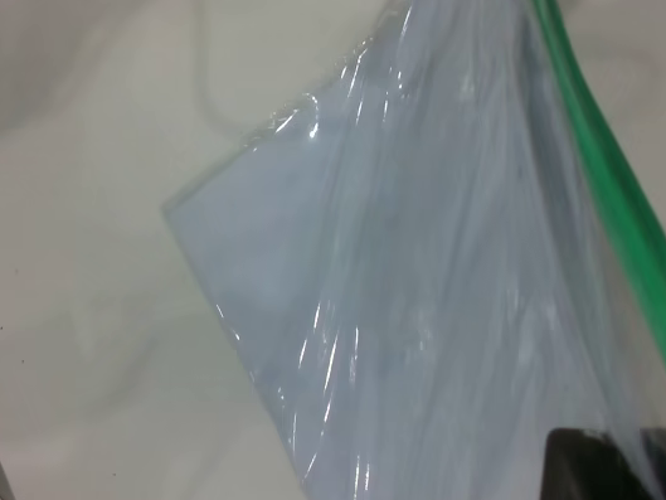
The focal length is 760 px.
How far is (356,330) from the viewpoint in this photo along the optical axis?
346mm

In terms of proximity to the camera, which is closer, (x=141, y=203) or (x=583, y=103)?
(x=583, y=103)

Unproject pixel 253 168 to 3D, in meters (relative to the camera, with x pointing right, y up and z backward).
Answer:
(-0.040, 0.042, -0.390)

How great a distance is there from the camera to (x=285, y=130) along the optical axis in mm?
388

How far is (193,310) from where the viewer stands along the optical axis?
0.383 m

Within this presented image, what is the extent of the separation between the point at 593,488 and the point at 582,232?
221 mm

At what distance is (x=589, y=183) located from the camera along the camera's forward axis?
1.035 ft

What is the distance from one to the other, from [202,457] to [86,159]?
0.606ft

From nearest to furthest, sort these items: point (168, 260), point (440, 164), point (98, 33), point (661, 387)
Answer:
point (661, 387) < point (440, 164) < point (168, 260) < point (98, 33)

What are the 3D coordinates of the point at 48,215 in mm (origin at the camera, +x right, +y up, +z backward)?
(-162, 19, -435)

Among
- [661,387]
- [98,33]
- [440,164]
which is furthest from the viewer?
[98,33]

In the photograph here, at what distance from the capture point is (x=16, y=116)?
46.3cm

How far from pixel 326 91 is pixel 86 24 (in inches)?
6.75

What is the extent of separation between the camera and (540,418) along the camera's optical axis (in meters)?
0.302

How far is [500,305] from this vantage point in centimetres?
31.8

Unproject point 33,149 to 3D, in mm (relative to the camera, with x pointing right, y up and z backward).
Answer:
(-177, 59, -452)

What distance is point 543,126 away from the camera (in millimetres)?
327

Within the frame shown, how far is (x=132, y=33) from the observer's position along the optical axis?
1.459 feet

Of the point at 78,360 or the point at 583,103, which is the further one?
the point at 78,360

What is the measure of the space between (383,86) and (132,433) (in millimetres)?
211

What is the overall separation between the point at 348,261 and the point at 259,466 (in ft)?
0.338

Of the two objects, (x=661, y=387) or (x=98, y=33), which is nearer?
(x=661, y=387)

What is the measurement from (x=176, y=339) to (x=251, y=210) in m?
0.075
